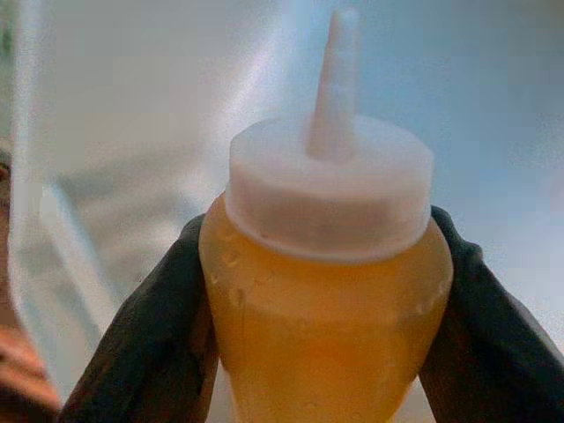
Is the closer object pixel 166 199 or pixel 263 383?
pixel 263 383

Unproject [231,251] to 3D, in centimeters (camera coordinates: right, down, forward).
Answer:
(-0.8, 0.8, 6.2)

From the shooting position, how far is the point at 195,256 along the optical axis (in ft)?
0.209

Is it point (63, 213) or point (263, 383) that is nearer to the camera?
point (263, 383)

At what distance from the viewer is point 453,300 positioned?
6.1 centimetres

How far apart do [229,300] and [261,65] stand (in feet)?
0.347

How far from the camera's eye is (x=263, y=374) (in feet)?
0.211

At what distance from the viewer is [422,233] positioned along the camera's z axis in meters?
0.065

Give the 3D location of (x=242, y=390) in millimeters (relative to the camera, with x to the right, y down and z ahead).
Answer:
(-7, 36, 69)

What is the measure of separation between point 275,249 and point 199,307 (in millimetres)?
17

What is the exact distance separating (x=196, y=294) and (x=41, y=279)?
0.452 feet

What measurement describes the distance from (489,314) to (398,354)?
16mm

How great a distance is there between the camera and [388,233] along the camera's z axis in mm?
61

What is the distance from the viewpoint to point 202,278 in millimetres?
63

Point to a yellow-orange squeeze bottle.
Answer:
(325, 335)

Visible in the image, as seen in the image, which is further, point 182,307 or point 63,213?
point 63,213

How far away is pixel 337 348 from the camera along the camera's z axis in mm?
57

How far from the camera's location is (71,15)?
8.9cm
